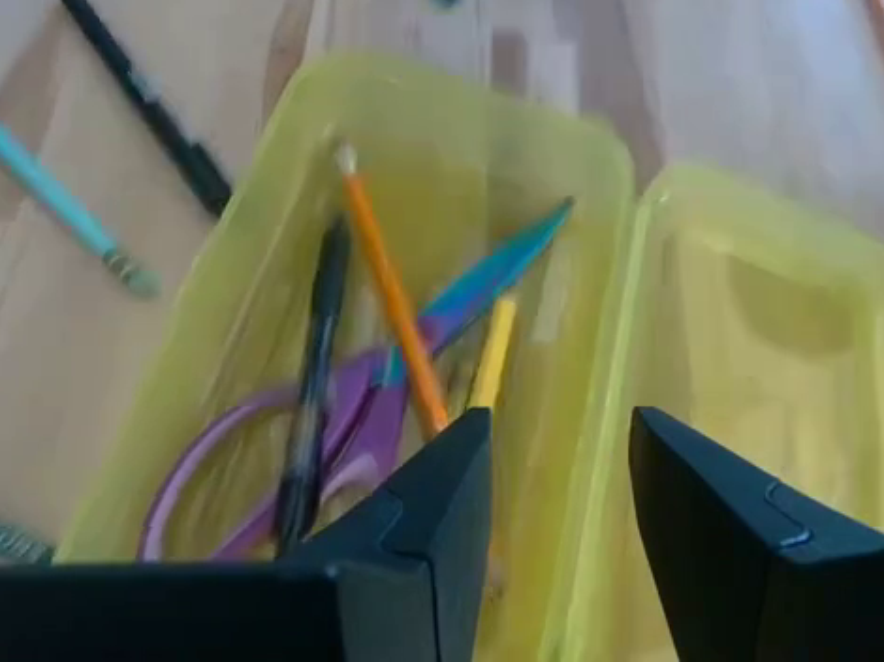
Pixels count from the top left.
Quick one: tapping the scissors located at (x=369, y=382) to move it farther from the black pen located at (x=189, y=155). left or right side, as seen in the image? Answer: left
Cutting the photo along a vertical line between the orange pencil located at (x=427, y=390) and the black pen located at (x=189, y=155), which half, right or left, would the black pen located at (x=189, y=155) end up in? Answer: left
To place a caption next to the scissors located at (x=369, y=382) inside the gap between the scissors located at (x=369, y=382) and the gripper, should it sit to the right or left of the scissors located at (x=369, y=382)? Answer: right
